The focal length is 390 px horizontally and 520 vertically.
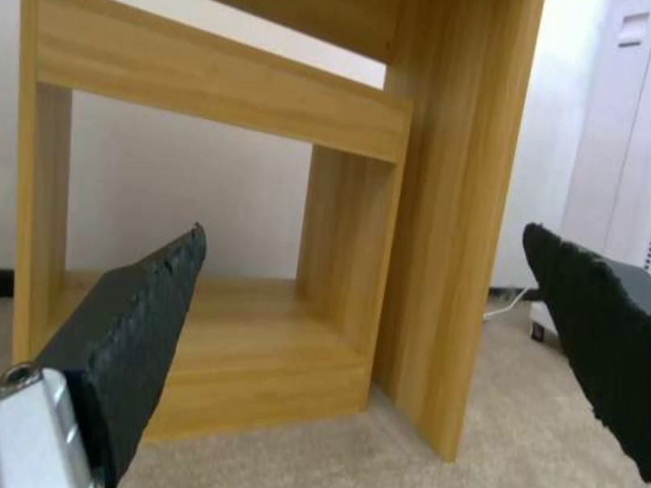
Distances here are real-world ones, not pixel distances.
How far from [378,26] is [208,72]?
47.0 cm

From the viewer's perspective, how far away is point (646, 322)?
0.080m

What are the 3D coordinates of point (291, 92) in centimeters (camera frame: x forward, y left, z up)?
(58.4, 5.1, 17.0)

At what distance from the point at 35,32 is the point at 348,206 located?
55.1 centimetres

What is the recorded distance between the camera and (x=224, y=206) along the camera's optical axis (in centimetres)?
106.0

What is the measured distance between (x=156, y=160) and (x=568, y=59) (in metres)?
1.561

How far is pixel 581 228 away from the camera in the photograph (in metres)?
1.187

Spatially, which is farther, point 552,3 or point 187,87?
point 552,3

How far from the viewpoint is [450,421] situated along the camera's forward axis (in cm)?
68.3

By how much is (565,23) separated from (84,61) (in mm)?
1676

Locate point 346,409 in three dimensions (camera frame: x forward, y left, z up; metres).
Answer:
(0.757, -0.042, -0.240)

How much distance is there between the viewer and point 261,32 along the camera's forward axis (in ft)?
3.351

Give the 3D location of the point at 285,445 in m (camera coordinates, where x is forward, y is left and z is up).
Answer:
(0.651, 0.065, -0.251)

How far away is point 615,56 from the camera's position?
3.680ft

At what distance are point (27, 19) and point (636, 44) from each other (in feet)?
4.570

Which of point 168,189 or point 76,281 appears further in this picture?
point 168,189

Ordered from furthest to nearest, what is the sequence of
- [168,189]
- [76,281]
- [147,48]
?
[168,189] > [76,281] > [147,48]

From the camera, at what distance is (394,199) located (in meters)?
0.701

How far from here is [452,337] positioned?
681mm

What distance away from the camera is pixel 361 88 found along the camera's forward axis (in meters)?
0.635

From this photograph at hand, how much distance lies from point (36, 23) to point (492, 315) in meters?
1.458

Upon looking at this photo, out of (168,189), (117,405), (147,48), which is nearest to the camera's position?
(117,405)

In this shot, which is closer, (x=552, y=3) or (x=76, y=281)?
(x=76, y=281)
